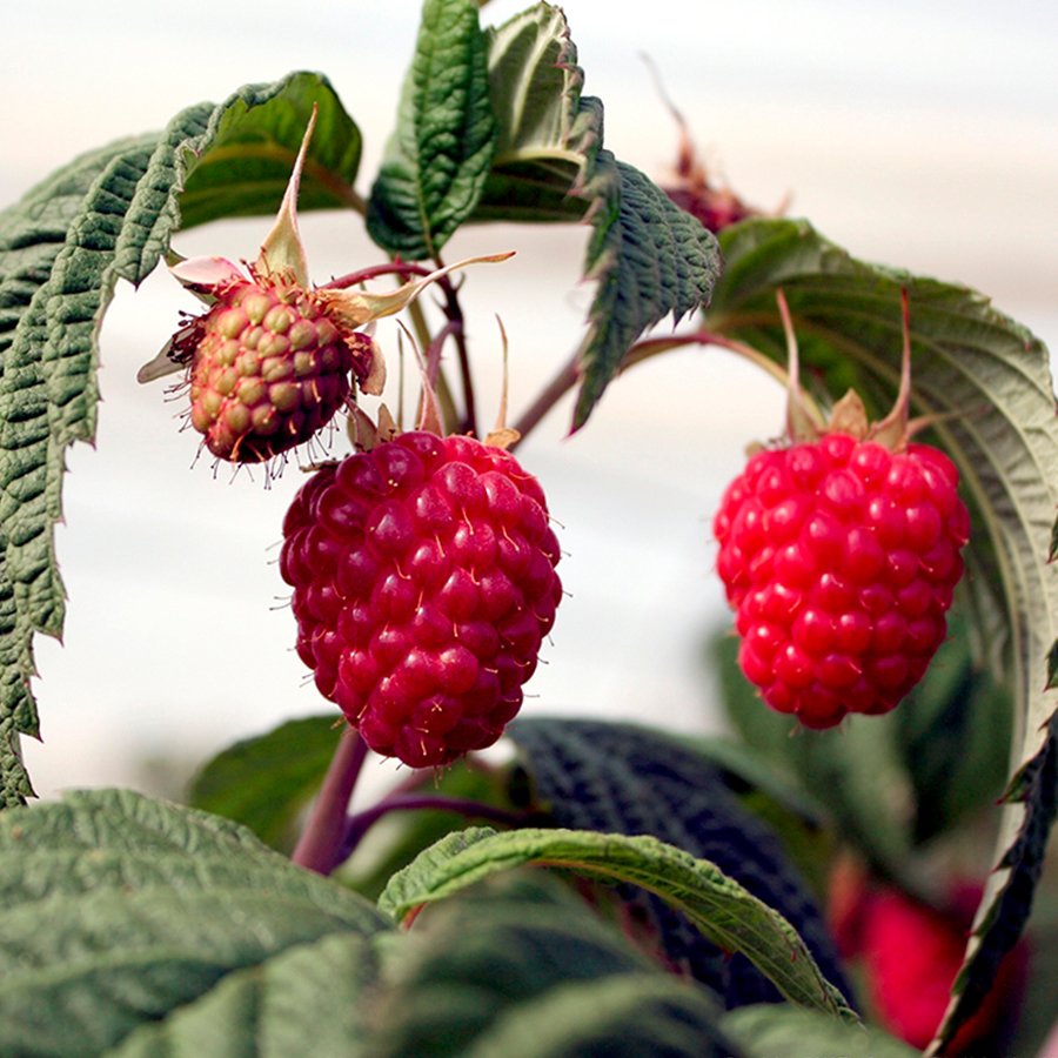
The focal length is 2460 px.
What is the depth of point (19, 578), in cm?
16.9
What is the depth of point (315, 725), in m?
0.255
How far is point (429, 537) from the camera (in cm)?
18.3
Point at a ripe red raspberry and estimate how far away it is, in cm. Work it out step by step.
Location: (423, 590)
Edge pixels: (416, 430), (430, 764)
Size in the image = √((430 - 416)² + (764 - 430)²) = 334 px
Real size ≈ 2.5 cm
Depth = focal length × real size / size in the image = 2460 × 2.5 / 334 = 18.4 cm
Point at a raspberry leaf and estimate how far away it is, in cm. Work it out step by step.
Location: (640, 870)
Edge pixels: (428, 849), (848, 1008)
Size in the image = √((848 - 428)² + (1008 - 849)²) = 449 px
Real size ≈ 3.0 cm
Depth = focal length × real size / size in the image = 2460 × 3.0 / 449 = 16.4 cm
